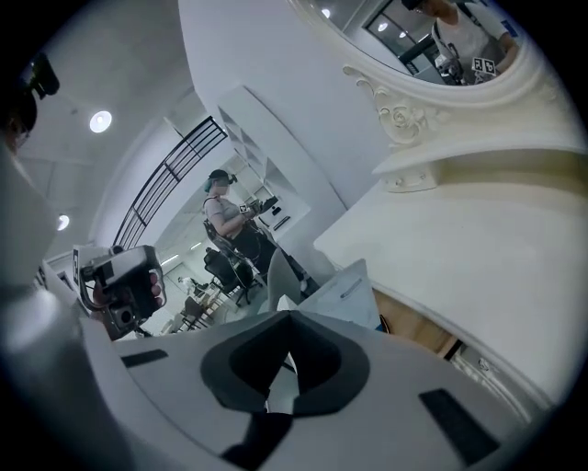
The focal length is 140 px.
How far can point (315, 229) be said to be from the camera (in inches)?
42.05

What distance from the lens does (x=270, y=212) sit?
2.305 metres

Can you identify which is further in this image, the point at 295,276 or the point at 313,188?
the point at 313,188

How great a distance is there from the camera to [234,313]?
2339 millimetres

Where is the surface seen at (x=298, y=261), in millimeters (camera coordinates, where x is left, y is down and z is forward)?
(-50, 159, 1085)

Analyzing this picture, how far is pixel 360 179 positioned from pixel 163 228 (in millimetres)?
3824

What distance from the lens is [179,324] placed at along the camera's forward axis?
2.105 metres

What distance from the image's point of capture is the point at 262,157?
3.538 ft

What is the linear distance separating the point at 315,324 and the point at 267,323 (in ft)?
0.102

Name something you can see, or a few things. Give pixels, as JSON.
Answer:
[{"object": "pale flat packet", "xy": [354, 292]}]

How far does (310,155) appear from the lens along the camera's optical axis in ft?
3.033

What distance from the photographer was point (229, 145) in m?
2.505

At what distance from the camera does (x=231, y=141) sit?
4.548ft

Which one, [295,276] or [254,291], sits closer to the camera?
[295,276]

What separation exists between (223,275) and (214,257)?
0.381 m

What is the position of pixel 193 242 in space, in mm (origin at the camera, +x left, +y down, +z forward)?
(2773, 19, 3437)

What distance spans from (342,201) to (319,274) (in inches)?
24.92

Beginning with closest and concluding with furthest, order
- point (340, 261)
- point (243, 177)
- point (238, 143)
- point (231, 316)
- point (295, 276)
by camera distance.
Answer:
point (340, 261) → point (295, 276) → point (238, 143) → point (231, 316) → point (243, 177)
